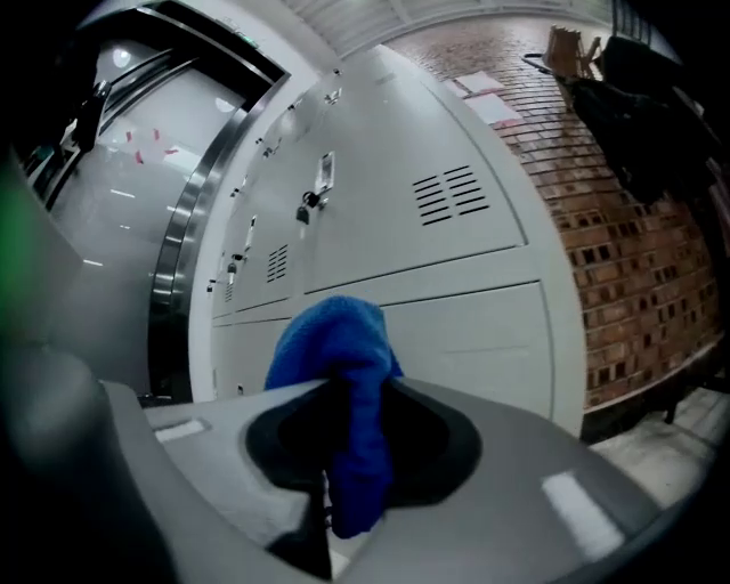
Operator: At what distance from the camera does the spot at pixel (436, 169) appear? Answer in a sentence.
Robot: The spot at pixel (436, 169) appears at a camera distance of 6.4 inches.
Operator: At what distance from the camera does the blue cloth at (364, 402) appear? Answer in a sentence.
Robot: The blue cloth at (364, 402) appears at a camera distance of 3.5 inches.
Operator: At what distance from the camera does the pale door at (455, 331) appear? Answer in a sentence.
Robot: The pale door at (455, 331) appears at a camera distance of 5.1 inches.
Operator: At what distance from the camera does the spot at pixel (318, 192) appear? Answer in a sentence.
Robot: The spot at pixel (318, 192) appears at a camera distance of 10.6 inches.
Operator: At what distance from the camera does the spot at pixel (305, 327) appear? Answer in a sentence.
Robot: The spot at pixel (305, 327) appears at a camera distance of 3.5 inches.
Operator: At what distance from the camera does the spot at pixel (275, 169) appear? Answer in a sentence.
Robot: The spot at pixel (275, 169) appears at a camera distance of 17.3 inches.
